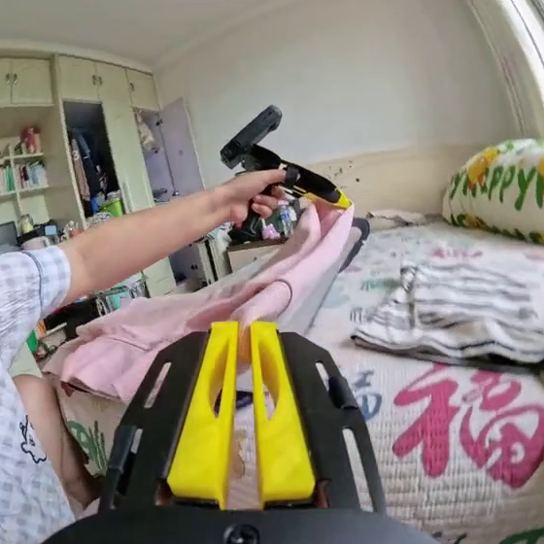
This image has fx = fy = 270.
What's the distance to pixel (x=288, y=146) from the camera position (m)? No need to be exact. 2.72 meters
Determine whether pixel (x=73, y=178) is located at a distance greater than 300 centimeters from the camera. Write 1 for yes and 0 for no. 0
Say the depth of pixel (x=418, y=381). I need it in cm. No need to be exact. 32 centimeters
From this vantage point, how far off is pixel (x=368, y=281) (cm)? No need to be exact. 81 centimeters
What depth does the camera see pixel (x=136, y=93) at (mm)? 2771 millimeters
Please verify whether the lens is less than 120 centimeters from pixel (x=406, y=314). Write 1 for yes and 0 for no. 1
